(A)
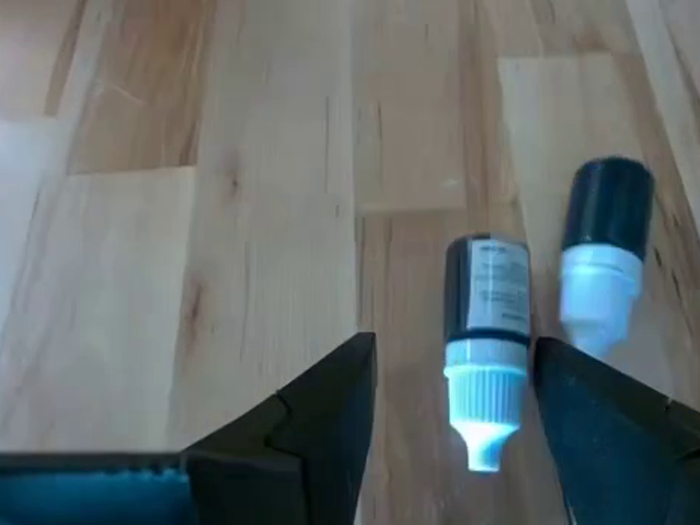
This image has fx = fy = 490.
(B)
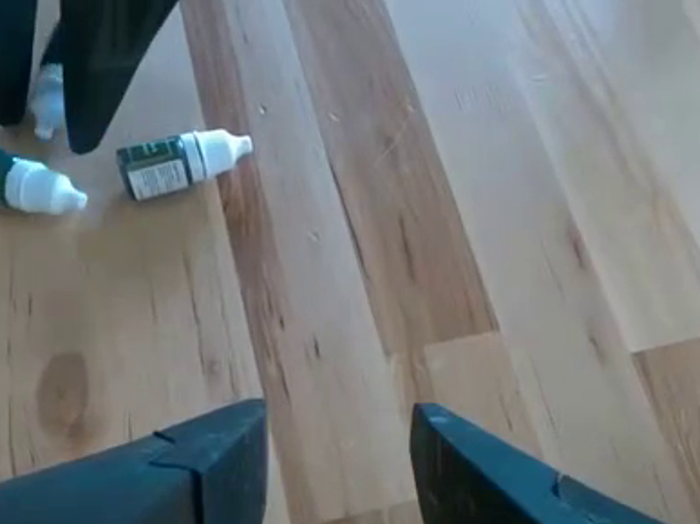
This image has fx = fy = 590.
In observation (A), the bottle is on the right.
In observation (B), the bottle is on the left.
